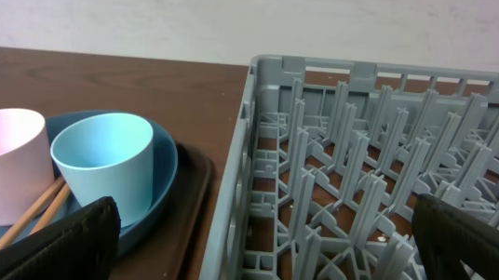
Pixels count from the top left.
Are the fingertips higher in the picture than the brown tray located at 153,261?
yes
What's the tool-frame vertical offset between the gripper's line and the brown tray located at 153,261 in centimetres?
down 14.3
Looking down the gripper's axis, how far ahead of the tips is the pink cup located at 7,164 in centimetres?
11.7
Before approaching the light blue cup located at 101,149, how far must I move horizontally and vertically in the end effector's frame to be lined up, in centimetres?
left 14.7, down 7.6
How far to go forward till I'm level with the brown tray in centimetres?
10.0
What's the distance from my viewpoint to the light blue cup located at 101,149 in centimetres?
27.8
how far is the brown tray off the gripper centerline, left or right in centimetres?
left 8.7
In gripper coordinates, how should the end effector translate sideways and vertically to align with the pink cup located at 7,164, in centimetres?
left 19.1, down 6.0
